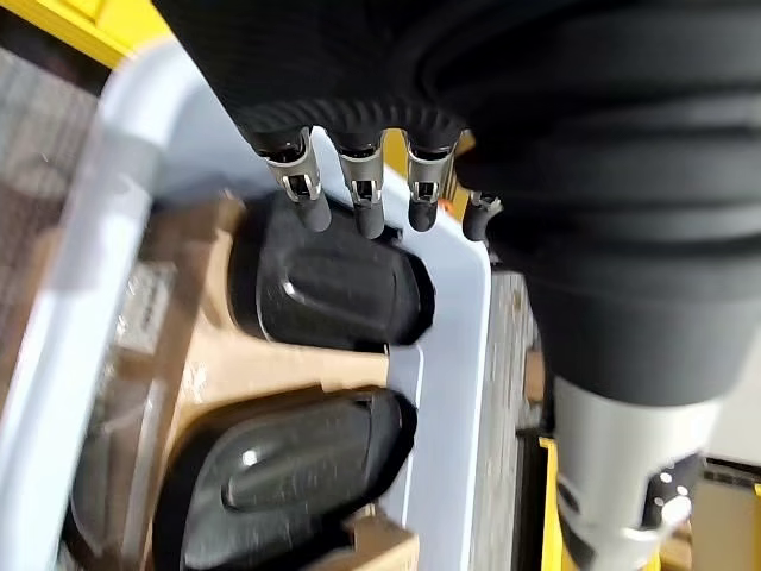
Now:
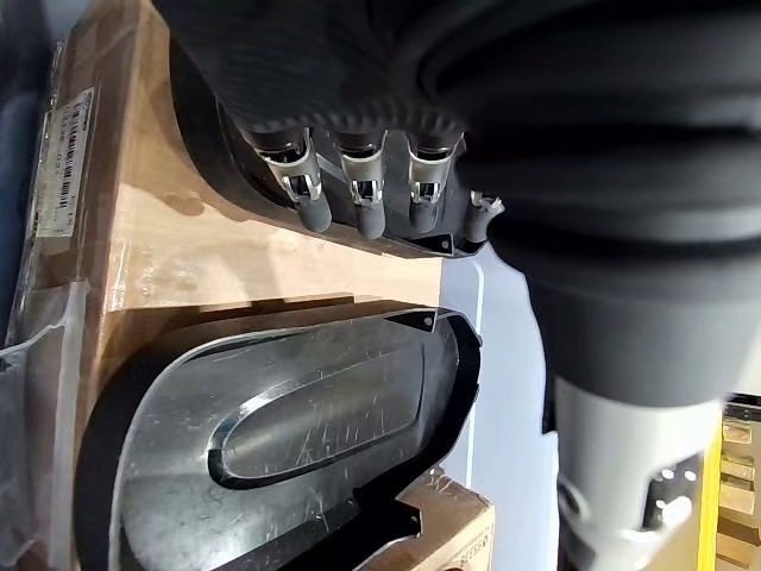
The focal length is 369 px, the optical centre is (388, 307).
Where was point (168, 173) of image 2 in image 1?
[218, 320]
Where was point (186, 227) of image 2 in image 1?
[224, 350]
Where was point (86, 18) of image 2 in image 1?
[167, 210]
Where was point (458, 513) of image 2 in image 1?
[386, 538]
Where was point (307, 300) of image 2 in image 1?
[290, 390]
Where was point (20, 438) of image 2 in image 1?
[103, 476]
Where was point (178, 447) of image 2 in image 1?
[207, 484]
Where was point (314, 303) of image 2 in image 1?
[294, 388]
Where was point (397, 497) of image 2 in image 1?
[341, 526]
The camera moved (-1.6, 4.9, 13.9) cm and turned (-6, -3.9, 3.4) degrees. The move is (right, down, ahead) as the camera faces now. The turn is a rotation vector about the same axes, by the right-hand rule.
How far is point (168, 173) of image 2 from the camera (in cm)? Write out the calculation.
Same point in image 1: (218, 320)
Lens distortion: small
Corrected for the turn = (218, 320) rotated by (6, 3.9, -3.4) degrees = (247, 291)
Parallax in y = 291 − 173 = 118 px
Pixels from centre = 291 − 307 = -16 px
Depth = (focal length × move down − pixels from centre × move ahead) ÷ parallax = (369 × 4.9 − (-16) × 13.9) ÷ 118 = (1808.1 − (-222.4)) ÷ 118 = 2030.5 ÷ 118 = 17.2 cm
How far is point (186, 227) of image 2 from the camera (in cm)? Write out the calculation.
Same point in image 1: (224, 350)
Lens distortion: small
Corrected for the turn = (224, 350) rotated by (6, 3.9, -3.4) degrees = (256, 319)
Parallax in y = 319 − 227 = 92 px
Pixels from centre = 319 − 307 = 12 px
Depth = (focal length × move down − pixels from centre × move ahead) ÷ parallax = (369 × 4.9 − 12 × 13.9) ÷ 92 = (1808.1 − 166.8) ÷ 92 = 1641.3 ÷ 92 = 17.8 cm
